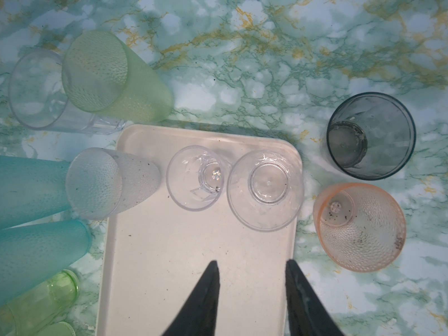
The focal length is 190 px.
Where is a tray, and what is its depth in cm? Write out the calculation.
Location: (164, 242)
Opposite edges: (107, 229), (293, 248)
Span in the image = sqrt((293 - 107)^2 + (248 - 229)^2) = 187 px
Actual span ≈ 27.3 cm
Distance from the camera = focal length * actual span / span in the image = 190 * 27.3 / 187 = 27.7 cm
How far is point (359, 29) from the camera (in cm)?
24.3
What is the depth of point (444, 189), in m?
0.227
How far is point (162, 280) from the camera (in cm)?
27.6
